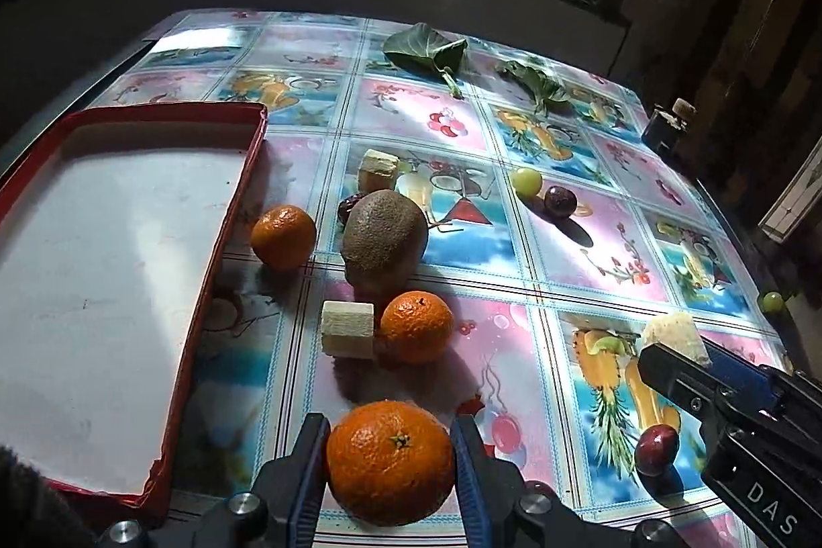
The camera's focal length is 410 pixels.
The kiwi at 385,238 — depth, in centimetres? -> 20.6 centimetres
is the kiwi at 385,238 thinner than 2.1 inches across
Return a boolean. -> True
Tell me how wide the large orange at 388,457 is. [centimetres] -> 3.5 centimetres
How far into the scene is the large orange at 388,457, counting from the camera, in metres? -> 0.102 metres
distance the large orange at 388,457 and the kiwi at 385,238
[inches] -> 5.1 inches
